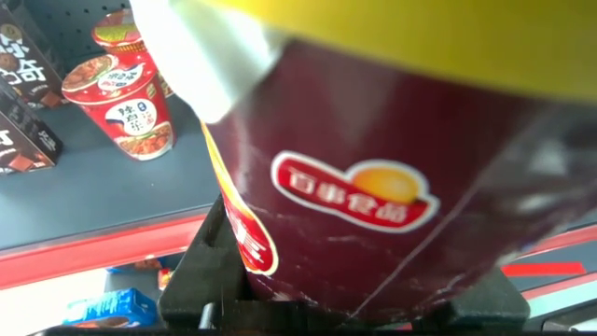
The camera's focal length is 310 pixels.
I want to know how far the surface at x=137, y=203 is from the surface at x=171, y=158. It's about 2.7 inches.
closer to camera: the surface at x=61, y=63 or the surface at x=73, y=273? The surface at x=73, y=273, by the look of it.
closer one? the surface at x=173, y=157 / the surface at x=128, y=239 The surface at x=128, y=239 is the nearer one.
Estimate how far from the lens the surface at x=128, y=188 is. Around 14.1 inches.
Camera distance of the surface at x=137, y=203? The camera is 13.6 inches from the surface at x=137, y=203.
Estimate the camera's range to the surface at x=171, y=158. Looks like 15.1 inches.
